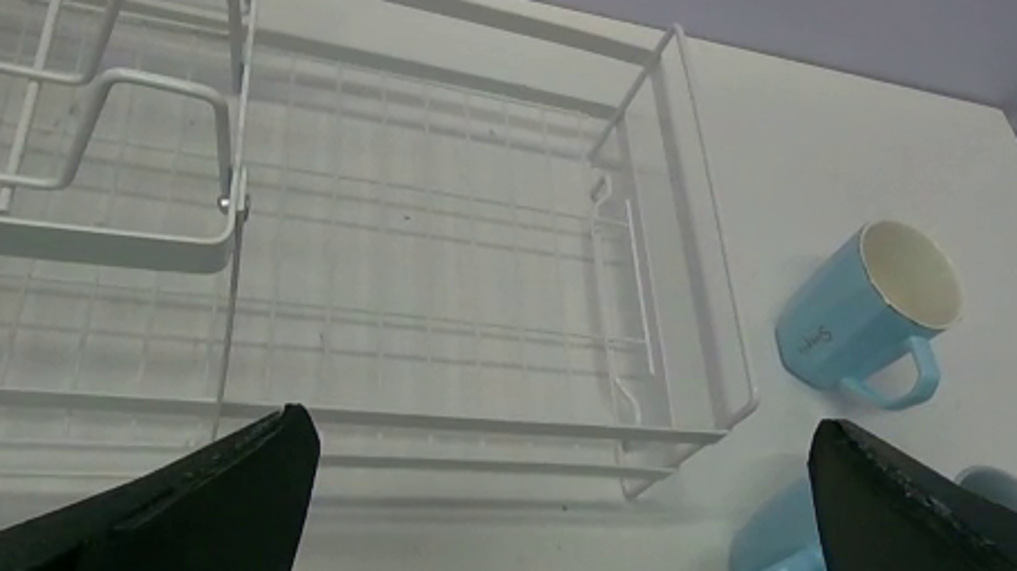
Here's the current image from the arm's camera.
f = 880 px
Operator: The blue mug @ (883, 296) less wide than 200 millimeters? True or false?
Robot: true
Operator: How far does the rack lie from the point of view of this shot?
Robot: 527 millimeters
